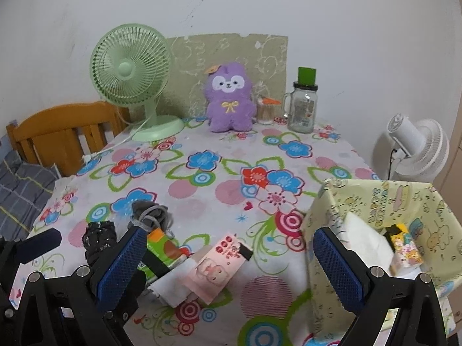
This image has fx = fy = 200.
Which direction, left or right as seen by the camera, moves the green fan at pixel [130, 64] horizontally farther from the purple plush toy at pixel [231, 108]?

Left.

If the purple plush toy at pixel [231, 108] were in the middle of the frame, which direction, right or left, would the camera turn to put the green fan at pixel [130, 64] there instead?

Left.

